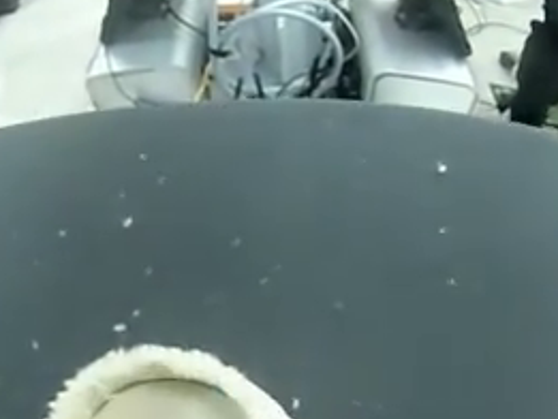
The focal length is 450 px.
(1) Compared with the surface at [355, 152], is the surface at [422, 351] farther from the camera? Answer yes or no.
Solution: no
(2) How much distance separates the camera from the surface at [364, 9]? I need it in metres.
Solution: 0.948 m
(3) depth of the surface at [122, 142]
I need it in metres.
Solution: 0.190 m
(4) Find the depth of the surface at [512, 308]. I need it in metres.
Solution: 0.147 m
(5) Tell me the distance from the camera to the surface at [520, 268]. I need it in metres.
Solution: 0.155 m
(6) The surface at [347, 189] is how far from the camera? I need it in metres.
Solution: 0.172 m
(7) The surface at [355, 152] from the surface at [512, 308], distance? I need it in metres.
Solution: 0.083 m
